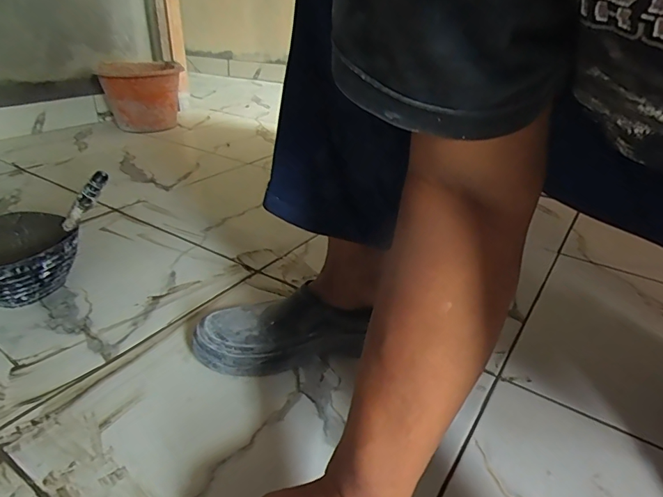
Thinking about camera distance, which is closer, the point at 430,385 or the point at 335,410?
the point at 430,385

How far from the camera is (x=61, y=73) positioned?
1525 mm

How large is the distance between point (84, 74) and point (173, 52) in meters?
0.319

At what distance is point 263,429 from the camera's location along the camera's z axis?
1.548 ft

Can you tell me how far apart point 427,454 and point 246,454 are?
0.226 meters

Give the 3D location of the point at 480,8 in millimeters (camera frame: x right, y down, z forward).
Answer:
(65, -105, 194)

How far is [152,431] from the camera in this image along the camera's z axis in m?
0.469

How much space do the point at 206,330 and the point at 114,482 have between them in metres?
0.178

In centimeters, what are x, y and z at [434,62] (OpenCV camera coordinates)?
(5.0, -9.1, 21.7)

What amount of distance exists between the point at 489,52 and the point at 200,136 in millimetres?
1402

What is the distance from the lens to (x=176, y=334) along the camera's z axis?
60.4 centimetres

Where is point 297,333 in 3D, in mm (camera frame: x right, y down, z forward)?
(-41, 100, 527)

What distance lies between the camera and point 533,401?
1.694ft

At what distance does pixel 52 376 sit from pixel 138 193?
596 mm

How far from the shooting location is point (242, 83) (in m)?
2.304

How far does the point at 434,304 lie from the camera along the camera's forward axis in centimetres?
28.0

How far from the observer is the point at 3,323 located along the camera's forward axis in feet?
2.040

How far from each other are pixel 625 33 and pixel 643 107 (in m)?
0.045

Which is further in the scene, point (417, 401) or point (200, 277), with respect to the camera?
point (200, 277)

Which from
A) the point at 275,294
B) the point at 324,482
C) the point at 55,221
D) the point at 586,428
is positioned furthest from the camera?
the point at 55,221

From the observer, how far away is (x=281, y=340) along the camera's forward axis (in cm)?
52.5

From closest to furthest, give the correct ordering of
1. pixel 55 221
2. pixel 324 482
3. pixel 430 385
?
pixel 430 385, pixel 324 482, pixel 55 221

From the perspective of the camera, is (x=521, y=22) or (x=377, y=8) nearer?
(x=521, y=22)
